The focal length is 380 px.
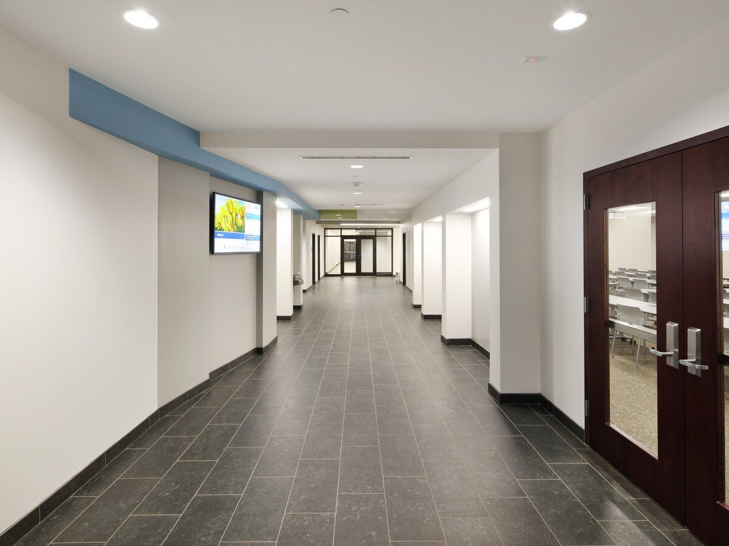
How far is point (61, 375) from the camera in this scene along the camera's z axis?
245 cm

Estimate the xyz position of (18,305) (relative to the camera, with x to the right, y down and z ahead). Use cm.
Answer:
(-192, 18, 213)

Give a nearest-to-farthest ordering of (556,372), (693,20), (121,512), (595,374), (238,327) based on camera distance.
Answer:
(693,20)
(121,512)
(595,374)
(556,372)
(238,327)

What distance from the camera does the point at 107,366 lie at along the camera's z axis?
2.89 m

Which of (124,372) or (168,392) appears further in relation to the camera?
(168,392)

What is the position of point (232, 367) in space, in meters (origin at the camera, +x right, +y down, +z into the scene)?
(-1.79, 1.28, 5.22)

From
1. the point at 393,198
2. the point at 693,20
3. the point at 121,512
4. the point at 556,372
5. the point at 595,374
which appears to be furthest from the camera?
the point at 393,198

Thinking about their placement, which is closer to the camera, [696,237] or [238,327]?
[696,237]

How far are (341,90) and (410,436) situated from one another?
2.84 metres

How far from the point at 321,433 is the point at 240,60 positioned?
291 centimetres

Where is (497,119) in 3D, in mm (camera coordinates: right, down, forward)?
(1199, -1385, 3453)

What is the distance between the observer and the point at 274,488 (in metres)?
2.56

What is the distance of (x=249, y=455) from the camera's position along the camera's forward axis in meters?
2.98

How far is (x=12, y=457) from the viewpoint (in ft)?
6.86

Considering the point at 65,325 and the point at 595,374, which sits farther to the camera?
the point at 595,374

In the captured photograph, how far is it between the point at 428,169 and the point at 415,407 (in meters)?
2.93

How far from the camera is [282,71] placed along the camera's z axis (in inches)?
100.0

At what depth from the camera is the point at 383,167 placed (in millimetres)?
4875

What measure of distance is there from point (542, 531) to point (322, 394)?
101 inches

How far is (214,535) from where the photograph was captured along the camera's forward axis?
2119 millimetres

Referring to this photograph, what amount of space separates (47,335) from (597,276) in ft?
12.4

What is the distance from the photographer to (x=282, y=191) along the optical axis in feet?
20.3

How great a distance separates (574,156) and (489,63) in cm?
131
